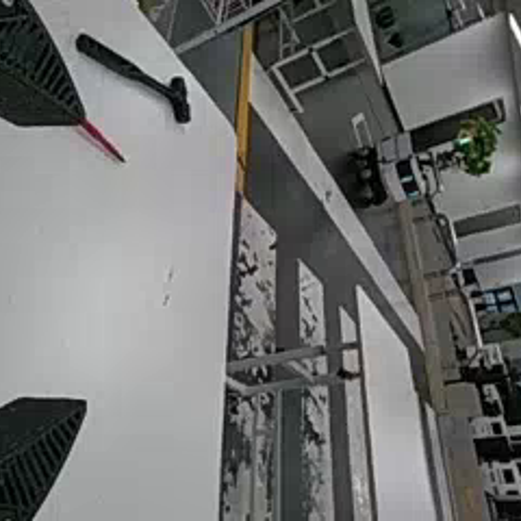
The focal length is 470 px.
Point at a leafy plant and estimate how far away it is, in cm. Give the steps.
Location: (476, 137)
Edge pixels: (469, 171), (483, 119)
Span in the image = sqrt((483 - 469)^2 + (171 - 119)^2) = 54 px
Actual span ≈ 85.7 cm
Distance = focal length * actual span / span in the image = 470 * 85.7 / 54 = 745.9 cm
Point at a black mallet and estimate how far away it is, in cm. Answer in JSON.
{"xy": [90, 48], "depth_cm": 56.6}
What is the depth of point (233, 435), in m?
1.943
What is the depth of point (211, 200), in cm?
75.8
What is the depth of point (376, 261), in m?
5.201
